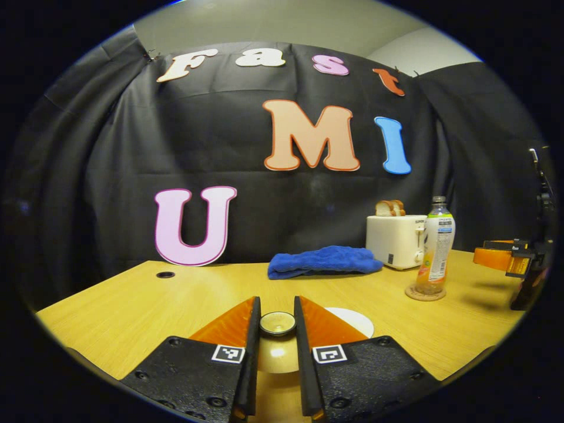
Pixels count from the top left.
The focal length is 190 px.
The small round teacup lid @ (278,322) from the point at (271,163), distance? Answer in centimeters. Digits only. 58.2
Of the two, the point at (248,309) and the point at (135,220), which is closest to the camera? point at (248,309)
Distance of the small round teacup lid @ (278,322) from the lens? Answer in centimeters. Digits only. 10.4
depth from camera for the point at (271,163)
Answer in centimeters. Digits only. 61.9
